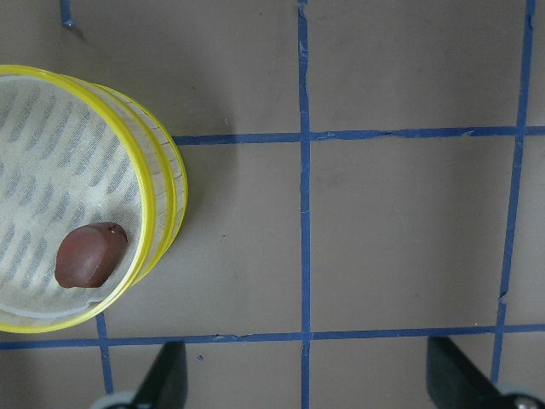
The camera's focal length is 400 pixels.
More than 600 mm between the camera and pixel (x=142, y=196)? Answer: no
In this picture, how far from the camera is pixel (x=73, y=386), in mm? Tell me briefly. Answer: Measured from the camera, pixel (x=73, y=386) is 488 mm away.
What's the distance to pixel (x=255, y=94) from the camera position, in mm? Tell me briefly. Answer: The camera's distance to pixel (x=255, y=94) comes out to 422 mm.
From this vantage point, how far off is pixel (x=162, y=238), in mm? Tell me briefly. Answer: Along the camera's viewing axis, pixel (x=162, y=238) is 371 mm out.
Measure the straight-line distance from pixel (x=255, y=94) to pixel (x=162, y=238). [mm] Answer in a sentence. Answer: A string stretched from pixel (x=255, y=94) to pixel (x=162, y=238) would measure 179 mm.
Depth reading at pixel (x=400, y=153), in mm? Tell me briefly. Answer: The picture puts pixel (x=400, y=153) at a depth of 432 mm.
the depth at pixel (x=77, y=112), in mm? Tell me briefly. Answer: The distance from the camera to pixel (x=77, y=112) is 336 mm.
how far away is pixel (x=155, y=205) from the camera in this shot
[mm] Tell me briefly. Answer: From the lens, pixel (x=155, y=205) is about 330 mm away.
